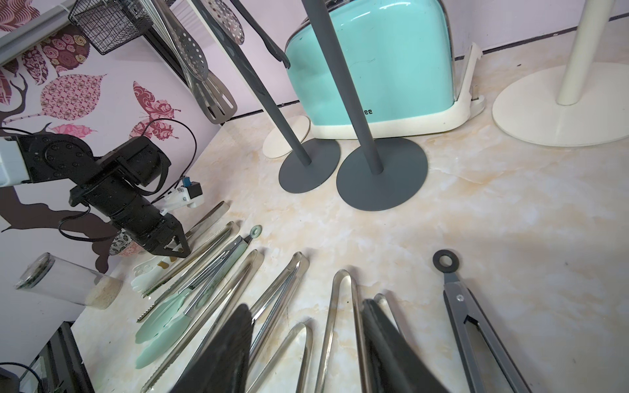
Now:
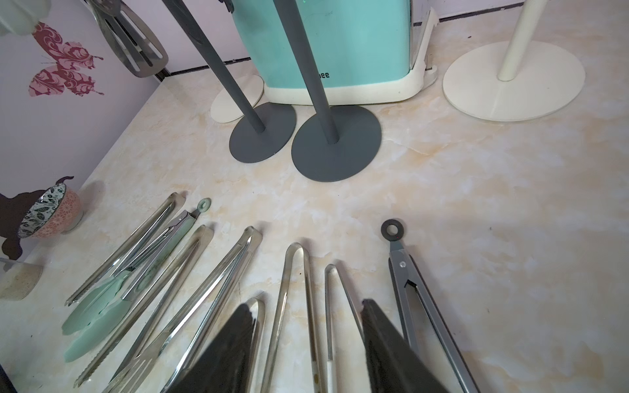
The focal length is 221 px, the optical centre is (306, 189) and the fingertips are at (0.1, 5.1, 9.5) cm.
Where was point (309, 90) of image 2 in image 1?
[354, 126]
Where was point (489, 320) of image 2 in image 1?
[577, 371]
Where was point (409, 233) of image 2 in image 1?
[466, 266]
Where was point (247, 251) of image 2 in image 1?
[295, 276]
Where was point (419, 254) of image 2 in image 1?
[479, 289]
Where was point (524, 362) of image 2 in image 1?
out of view
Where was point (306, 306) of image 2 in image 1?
[355, 337]
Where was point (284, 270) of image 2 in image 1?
[331, 297]
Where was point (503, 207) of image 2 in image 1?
[580, 239]
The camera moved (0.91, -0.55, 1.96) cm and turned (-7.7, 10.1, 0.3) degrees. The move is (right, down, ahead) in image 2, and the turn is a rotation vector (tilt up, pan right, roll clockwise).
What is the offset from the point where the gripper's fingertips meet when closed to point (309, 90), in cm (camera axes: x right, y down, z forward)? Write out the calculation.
Same point in image 1: (354, 126)
Lens distortion: small
Without the rotation = (354, 126) rotated by (7.7, -10.1, -0.3) degrees = (315, 94)
Parallax in x = 315 - 309 = 6 px, too small to triangulate
Estimated depth ≈ 26.5 cm
Right of the camera ≈ 0.3 cm
Down from the camera ≈ -11.0 cm
Offset = (right, down, depth) - fingertips = (0.3, -11.0, 26.5) - (0.1, 5.1, 9.5) = (0.2, -16.1, 17.0) cm
Between the fingers? no
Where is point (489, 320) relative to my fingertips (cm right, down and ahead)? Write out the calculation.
Same point in image 1: (577, 371)
Lens distortion: small, but non-square pixels can throw off triangulation
Estimated depth ≈ 18.6 cm
Right of the camera ≈ 15.5 cm
Down from the camera ≈ 10.3 cm
Offset = (right, down, depth) - fingertips = (15.5, 10.3, 18.6) - (0.1, 5.1, 9.5) = (15.4, 5.2, 9.1) cm
Between the fingers? no
